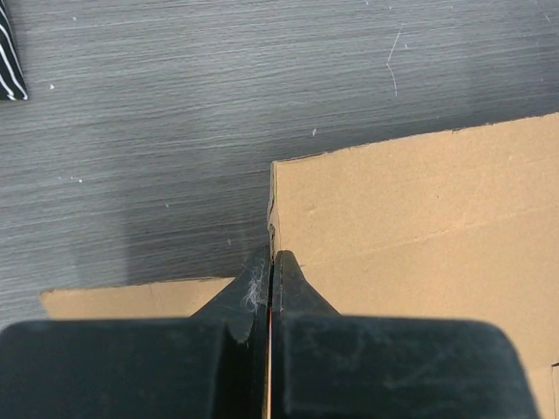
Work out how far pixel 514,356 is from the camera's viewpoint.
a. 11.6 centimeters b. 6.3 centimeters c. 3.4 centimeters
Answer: c.
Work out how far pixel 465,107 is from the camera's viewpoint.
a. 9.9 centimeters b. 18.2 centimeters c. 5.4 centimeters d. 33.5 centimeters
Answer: d.
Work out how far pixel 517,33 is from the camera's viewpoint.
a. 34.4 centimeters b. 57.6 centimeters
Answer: a.
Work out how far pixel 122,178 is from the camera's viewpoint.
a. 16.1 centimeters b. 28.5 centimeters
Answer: b.
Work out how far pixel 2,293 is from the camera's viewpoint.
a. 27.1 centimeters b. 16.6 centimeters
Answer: a.
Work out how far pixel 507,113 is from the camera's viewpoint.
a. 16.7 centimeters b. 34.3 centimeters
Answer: b.
